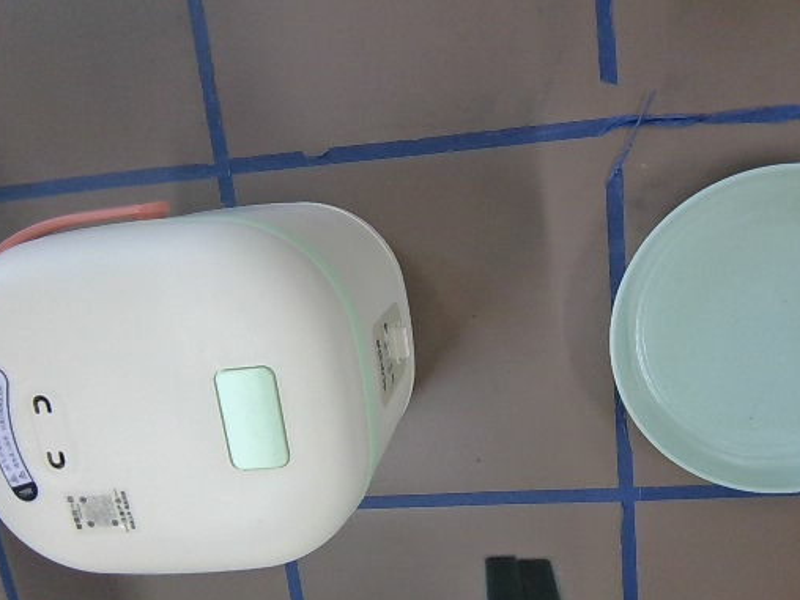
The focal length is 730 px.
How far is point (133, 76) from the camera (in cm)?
45.6
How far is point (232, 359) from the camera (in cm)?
29.6
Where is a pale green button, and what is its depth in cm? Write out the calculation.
Location: (248, 391)
Opposite edges: (243, 369), (261, 468)
Size in the image = √((261 − 243)² + (468 − 369)²) = 101 px
Actual size ≈ 4.3 cm
Depth = focal length × actual size / size in the image = 730 × 4.3 / 101 = 31.1 cm
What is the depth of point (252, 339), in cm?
29.4
